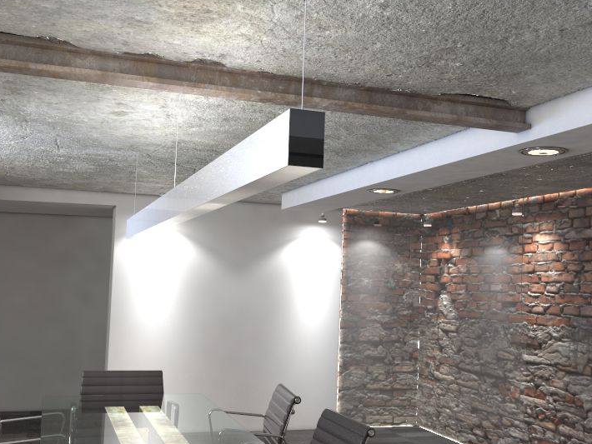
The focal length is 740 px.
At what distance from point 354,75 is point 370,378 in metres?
4.28

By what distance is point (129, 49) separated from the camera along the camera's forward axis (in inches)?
96.8

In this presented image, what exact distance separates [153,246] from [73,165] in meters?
1.77

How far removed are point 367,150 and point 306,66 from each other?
1.60 meters

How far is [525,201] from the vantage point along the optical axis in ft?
14.7

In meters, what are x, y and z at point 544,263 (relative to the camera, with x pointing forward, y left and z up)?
(4.28, -1.45, -0.24)

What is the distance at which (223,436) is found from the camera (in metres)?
3.29

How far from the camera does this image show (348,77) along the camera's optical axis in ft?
8.77

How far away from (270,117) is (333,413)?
1.36 m

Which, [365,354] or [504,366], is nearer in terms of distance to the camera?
[504,366]

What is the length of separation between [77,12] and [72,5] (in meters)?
0.05

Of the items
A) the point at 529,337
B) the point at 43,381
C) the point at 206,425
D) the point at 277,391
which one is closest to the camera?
the point at 206,425

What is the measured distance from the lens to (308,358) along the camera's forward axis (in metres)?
7.11

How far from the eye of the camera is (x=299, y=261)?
7149 millimetres

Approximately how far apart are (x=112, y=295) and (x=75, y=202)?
87 centimetres

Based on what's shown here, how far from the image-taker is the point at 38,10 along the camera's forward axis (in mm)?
2131

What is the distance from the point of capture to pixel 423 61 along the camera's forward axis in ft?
8.04

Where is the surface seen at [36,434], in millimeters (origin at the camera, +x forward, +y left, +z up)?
(6481, 2267, -1858)

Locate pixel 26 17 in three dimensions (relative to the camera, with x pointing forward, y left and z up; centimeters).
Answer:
(220, 79, 60)

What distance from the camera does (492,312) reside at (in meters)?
4.74

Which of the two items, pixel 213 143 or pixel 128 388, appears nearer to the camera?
pixel 213 143

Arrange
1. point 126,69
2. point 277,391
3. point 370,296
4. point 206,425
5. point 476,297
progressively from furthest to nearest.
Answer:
point 370,296 → point 476,297 → point 277,391 → point 206,425 → point 126,69

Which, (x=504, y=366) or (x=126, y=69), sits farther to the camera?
(x=504, y=366)
